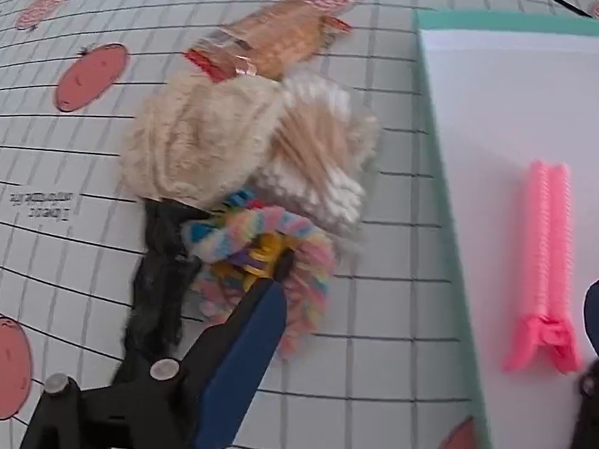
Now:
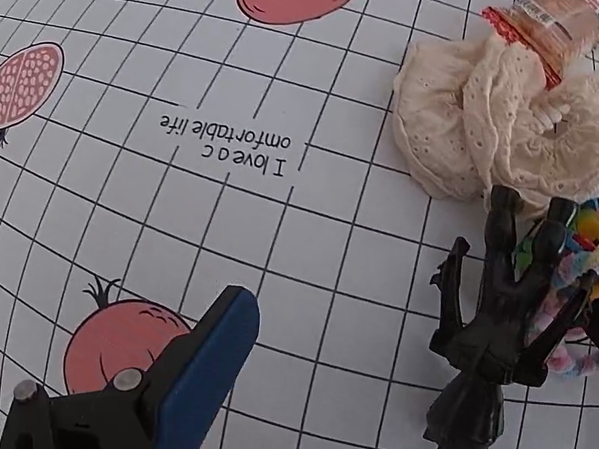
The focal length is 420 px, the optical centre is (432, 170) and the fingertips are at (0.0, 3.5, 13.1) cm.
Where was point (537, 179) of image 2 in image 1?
[190, 187]
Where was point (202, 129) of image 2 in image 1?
[29, 198]
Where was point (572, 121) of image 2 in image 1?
[201, 130]
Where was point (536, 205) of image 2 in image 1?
[201, 209]
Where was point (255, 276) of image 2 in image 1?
[52, 290]
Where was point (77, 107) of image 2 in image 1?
out of view
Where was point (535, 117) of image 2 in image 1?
[192, 134]
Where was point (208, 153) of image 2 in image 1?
[32, 213]
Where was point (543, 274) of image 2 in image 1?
[167, 265]
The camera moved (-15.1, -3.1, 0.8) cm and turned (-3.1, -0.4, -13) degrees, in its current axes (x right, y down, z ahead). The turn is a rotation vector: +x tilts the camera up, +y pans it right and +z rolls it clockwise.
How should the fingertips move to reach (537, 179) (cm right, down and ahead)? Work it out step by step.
In image 1: (190, 187)
Lens distortion: too large to triangulate
Depth ≈ 15.9 cm
Right of the camera = (x − centre x) × depth / focal length = (537 − 432) × 15.9 / 420 = 4.0 cm
Down from the camera = (y − centre y) × depth / focal length = (179 − 170) × 15.9 / 420 = 0.3 cm
Offset = (right, down, depth) − fingertips = (4.0, 0.3, 15.9) − (0.0, 3.5, 13.1) = (4.0, -3.2, 2.8) cm
Is that point where the fingertips would close? no
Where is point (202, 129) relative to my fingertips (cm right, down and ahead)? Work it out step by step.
In image 1: (29, 198)
Lens distortion: too large to triangulate
Depth ≈ 16.8 cm
Right of the camera ≈ -10.3 cm
Down from the camera ≈ -1.8 cm
Offset = (right, down, depth) − fingertips = (-10.3, -1.8, 16.8) − (0.0, 3.5, 13.1) = (-10.3, -5.3, 3.7) cm
Is that point where the fingertips would close? no
